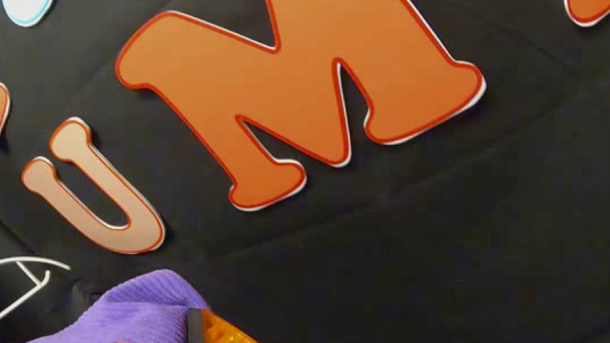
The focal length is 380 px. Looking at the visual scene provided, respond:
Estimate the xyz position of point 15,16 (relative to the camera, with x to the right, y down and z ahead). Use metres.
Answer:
(-0.439, -0.293, 0.399)

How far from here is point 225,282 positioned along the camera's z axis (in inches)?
26.32

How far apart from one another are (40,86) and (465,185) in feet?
2.162

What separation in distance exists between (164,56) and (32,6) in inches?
10.38

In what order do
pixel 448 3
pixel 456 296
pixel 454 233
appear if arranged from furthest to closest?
pixel 456 296
pixel 454 233
pixel 448 3

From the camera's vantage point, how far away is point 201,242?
60.5 centimetres

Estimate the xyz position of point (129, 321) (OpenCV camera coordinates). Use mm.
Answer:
(-59, 64, 112)

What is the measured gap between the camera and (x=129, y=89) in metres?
0.441

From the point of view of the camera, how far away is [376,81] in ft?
1.313

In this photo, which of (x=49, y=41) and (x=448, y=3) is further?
(x=49, y=41)

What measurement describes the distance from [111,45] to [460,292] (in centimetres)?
71.6

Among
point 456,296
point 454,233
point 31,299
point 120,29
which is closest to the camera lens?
point 120,29

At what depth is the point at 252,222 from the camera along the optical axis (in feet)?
1.819

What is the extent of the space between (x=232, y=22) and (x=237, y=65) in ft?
0.193

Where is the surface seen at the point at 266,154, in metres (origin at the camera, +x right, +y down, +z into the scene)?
(-0.050, -0.025, 0.471)

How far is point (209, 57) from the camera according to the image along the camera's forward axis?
40.5 cm

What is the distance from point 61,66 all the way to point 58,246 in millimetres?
568

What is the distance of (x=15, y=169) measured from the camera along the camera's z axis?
1.916ft

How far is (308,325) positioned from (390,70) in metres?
0.590

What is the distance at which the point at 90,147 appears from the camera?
50.3 cm

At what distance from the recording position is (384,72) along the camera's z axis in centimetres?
39.3

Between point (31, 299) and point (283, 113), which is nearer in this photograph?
point (283, 113)

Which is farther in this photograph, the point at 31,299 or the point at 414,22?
the point at 31,299
